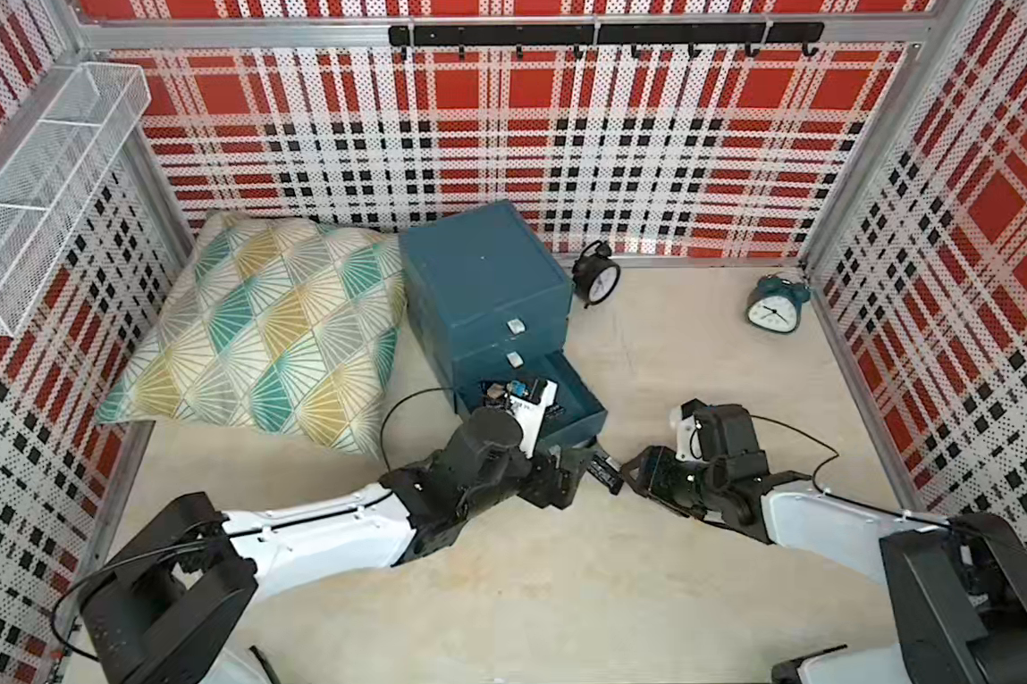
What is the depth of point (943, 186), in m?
0.934
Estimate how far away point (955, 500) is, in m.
0.915
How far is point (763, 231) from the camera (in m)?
1.237
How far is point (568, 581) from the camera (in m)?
0.864
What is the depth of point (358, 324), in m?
0.972
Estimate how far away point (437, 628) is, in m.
0.829
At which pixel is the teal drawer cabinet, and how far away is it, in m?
(489, 304), 0.874 m
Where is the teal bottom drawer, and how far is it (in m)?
(575, 409), 1.022 m
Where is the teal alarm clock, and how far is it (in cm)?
(776, 304), 110.4 cm
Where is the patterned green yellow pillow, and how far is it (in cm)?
(279, 322), 94.4 cm
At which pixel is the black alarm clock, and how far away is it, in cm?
(595, 275), 112.1 cm
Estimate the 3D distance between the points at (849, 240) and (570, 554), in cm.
76.6
